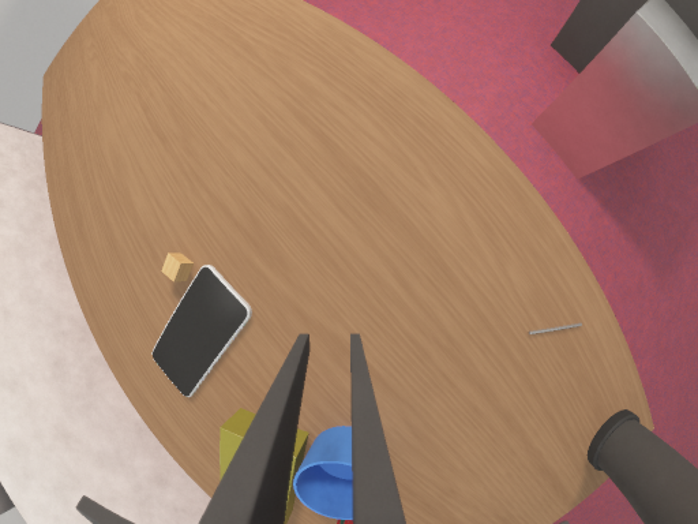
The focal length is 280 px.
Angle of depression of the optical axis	82°
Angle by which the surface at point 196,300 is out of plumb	90°
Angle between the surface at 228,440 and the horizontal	1°
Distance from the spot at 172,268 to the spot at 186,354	0.101 m
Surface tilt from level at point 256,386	0°
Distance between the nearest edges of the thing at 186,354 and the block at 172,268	0.010 m
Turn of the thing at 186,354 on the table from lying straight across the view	49°
